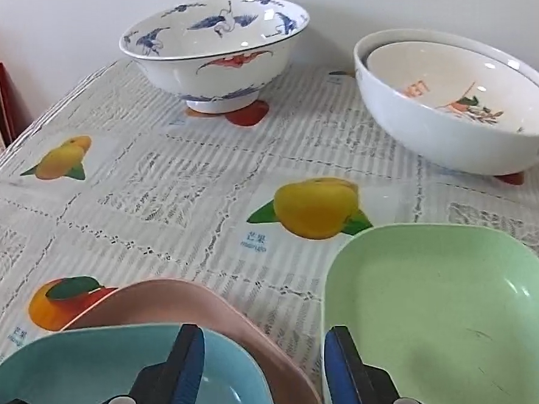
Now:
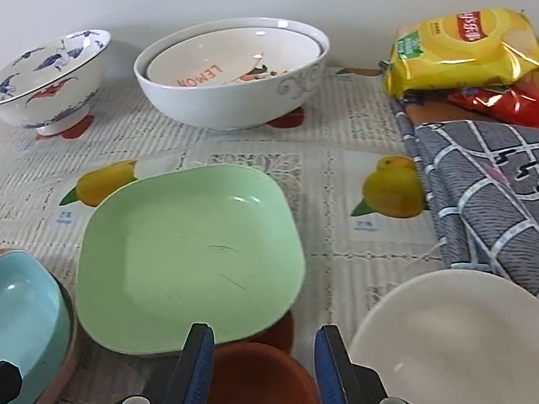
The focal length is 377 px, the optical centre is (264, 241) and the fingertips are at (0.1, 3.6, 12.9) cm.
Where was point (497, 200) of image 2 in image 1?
out of view
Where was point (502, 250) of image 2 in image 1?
out of view
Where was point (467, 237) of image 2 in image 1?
out of view
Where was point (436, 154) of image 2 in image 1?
out of view
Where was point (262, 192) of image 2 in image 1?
[532, 278]
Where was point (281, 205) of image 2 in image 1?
out of view
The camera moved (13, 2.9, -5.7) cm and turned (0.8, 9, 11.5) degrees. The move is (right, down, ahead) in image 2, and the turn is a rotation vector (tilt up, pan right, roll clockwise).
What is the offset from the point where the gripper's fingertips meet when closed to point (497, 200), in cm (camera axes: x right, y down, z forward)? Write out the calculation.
In image 1: out of view, so can't triangulate
Estimated depth: about 19.7 cm
Right of the camera: about 14.2 cm
Down from the camera: about -2.5 cm
From the fingertips = (right, down, depth) - fingertips = (14.2, -2.5, 19.7) - (0.1, 3.6, 12.9) = (14.1, -6.1, 6.8) cm
If I closed now, would that point be between the fingertips? no
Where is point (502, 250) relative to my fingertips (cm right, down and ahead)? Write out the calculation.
In image 1: out of view, so can't triangulate
Estimated depth: about 18.2 cm
Right of the camera: about 13.4 cm
Down from the camera: about 0.5 cm
From the fingertips = (right, down, depth) - fingertips = (13.4, 0.5, 18.2) - (0.1, 3.6, 12.9) = (13.3, -3.1, 5.3) cm
If I closed now, would that point be between the fingertips? no
